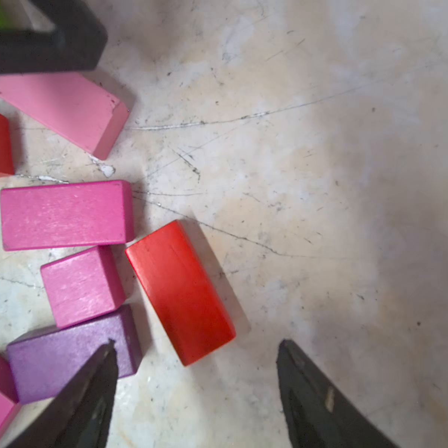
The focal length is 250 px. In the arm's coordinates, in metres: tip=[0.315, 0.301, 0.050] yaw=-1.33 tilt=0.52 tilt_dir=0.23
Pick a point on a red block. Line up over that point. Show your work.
Red block: at (179, 290)
Going straight down, the gripper lands at: (194, 338)
Gap right in the image ~ -0.006 m
Gap up in the image ~ 0.021 m
Image right, in the arm's axes = (cos(yaw), sin(yaw)) = (cos(-1.33), sin(-1.33)) = (0.238, -0.971)
Image up, in the arm's axes = (-sin(yaw), cos(yaw)) = (0.971, 0.238)
Move = gap right * image right + gap up * image up = -0.006 * (0.238, -0.971) + 0.021 * (0.971, 0.238) = (0.019, 0.011) m
New position = tip + move = (0.315, 0.301) + (0.019, 0.011) = (0.334, 0.312) m
Length of the move = sqrt(0.019**2 + 0.011**2) = 0.022 m
Lined up before moving (within 0.02 m)? 0.022 >= 0.02, so no
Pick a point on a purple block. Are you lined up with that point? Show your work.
Purple block: at (65, 357)
Going straight down, the gripper lands at: (194, 338)
Gap right in the image ~ -0.062 m
Gap up in the image ~ -0.010 m
Image right, in the arm's axes = (cos(yaw), sin(yaw)) = (cos(-1.33), sin(-1.33)) = (0.238, -0.971)
Image up, in the arm's axes = (-sin(yaw), cos(yaw)) = (0.971, 0.238)
Move = gap right * image right + gap up * image up = -0.062 * (0.238, -0.971) + (-0.010) * (0.971, 0.238) = (-0.024, 0.058) m
New position = tip + move = (0.315, 0.301) + (-0.024, 0.058) = (0.291, 0.359) m
Length of the move = sqrt((-0.024)**2 + 0.058**2) = 0.063 m
Lined up (within 0.02 m)? 0.063 >= 0.02, so no
